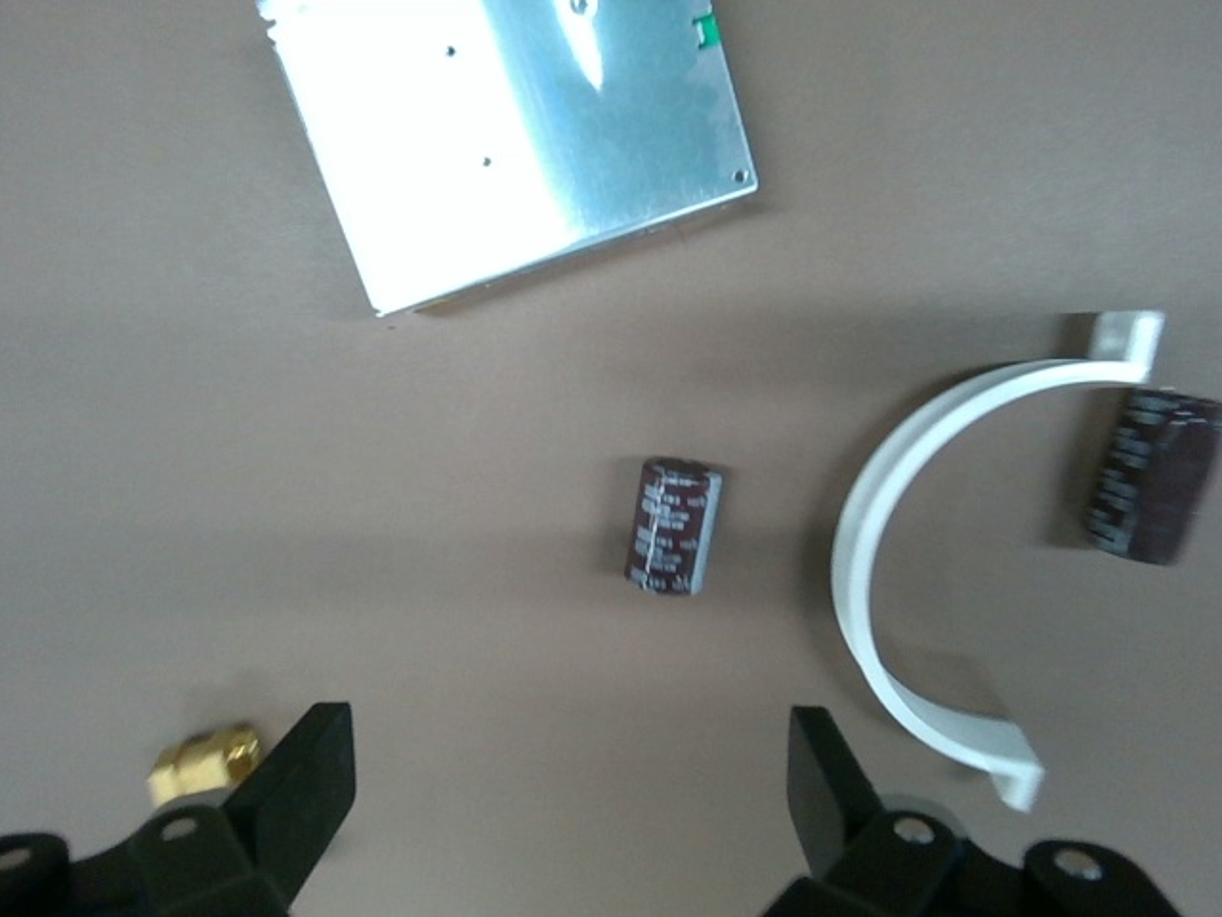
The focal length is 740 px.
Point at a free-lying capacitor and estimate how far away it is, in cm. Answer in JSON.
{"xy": [673, 526], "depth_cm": 26.8}
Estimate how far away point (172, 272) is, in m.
0.277
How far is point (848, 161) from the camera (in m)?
0.264
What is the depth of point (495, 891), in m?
0.344
